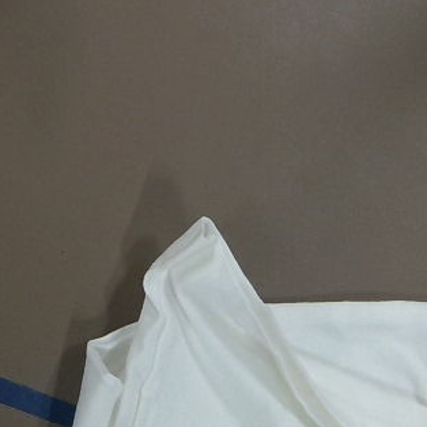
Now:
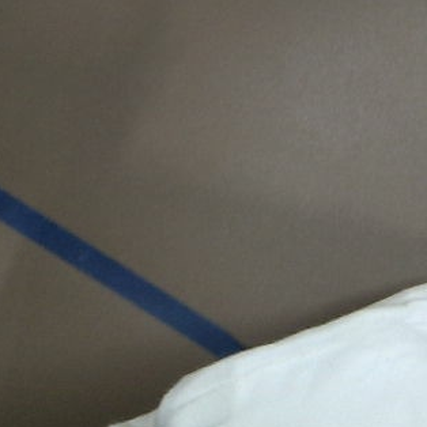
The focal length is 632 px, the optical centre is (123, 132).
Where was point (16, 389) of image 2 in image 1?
out of view
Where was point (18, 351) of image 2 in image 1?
out of view
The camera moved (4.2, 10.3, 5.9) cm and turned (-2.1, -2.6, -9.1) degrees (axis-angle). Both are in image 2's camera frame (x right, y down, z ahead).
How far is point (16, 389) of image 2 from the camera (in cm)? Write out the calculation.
Match in image 1: out of view, so can't triangulate
Estimated depth ≈ 22.1 cm
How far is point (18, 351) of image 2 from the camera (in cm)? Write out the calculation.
Match in image 1: out of view, so can't triangulate
Estimated depth ≈ 22.3 cm
